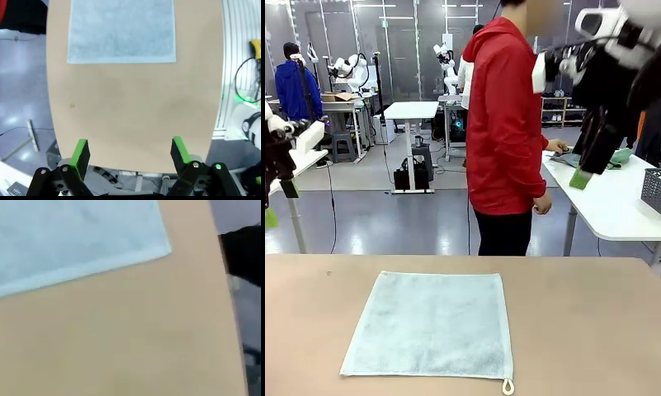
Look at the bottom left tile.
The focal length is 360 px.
Identify the one closer to the camera: pixel (64,232) or pixel (223,354). pixel (64,232)
Pixel (64,232) and pixel (223,354): distance in meters? Just the number. 0.348
What is the Euclidean distance between pixel (111,310) and pixel (72,357) in meters? Just the number. 0.094
how about pixel (151,222), is it farther than 0.8 meters from the camera no
Could you check if pixel (72,357) is closer to the camera than 0.79 meters? yes
